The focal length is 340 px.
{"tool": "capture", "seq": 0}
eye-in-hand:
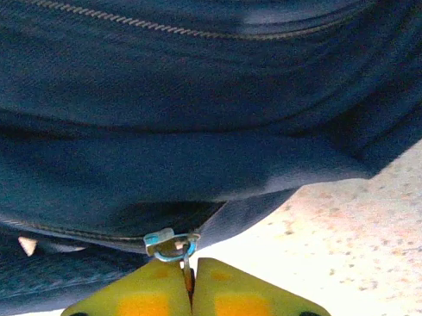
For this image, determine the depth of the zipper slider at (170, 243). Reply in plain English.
The zipper slider at (170, 243) has a depth from the camera of 9.7cm.

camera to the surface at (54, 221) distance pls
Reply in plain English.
The depth at the surface at (54, 221) is 9.7cm.

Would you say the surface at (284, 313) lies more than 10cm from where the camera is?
No

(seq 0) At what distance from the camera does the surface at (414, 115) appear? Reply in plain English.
The surface at (414, 115) appears at a camera distance of 13.7cm.

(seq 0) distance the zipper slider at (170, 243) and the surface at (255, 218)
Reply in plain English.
distance from the zipper slider at (170, 243) to the surface at (255, 218) is roughly 6.1cm

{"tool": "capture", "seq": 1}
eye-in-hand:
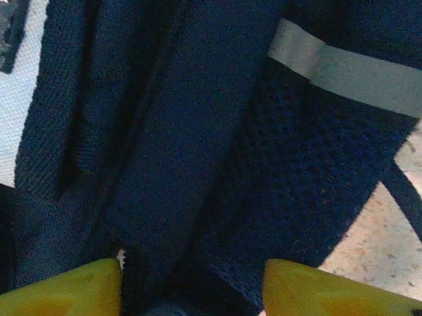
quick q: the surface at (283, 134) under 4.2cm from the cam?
No

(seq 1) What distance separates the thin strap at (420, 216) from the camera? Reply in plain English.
The thin strap at (420, 216) lies at roughly 12.9cm from the camera.

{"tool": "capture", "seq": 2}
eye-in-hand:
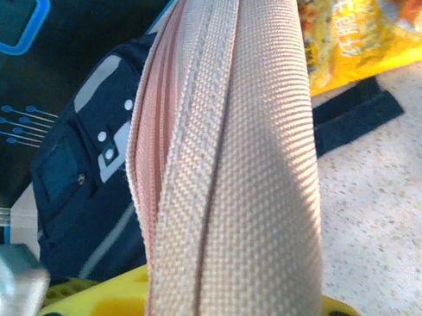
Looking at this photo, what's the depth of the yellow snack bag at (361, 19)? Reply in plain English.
The camera is separated from the yellow snack bag at (361, 19) by 27.6cm.

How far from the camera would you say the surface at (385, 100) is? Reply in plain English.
The estimated depth of the surface at (385, 100) from the camera is 26.9cm.

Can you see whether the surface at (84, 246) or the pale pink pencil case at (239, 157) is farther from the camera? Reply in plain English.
As for the surface at (84, 246) and the pale pink pencil case at (239, 157), the farther away is the surface at (84, 246).

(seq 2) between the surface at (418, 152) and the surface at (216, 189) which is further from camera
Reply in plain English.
Of the surface at (418, 152) and the surface at (216, 189), the one with the larger depth is the surface at (418, 152).

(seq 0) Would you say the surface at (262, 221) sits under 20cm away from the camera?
Yes

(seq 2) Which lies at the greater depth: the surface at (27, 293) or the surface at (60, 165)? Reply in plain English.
Between the surface at (60, 165) and the surface at (27, 293), the one that lies farther from the camera is the surface at (60, 165).

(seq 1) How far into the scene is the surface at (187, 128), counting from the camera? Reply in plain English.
From where the picture was taken, the surface at (187, 128) is about 8.7cm away.

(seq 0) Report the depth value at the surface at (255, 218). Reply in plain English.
Relative to the camera, the surface at (255, 218) sits at a depth of 14.9cm.

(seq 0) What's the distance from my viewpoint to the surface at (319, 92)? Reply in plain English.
The z-distance from the camera to the surface at (319, 92) is 12.6cm.

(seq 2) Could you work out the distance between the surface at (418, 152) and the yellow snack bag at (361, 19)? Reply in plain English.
The straight-line distance between the surface at (418, 152) and the yellow snack bag at (361, 19) is 11.4cm.

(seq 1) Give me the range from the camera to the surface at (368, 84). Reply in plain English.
Along the camera's viewing axis, the surface at (368, 84) is 8.4cm out.

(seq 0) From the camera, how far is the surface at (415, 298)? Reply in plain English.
The surface at (415, 298) has a depth from the camera of 15.5cm.

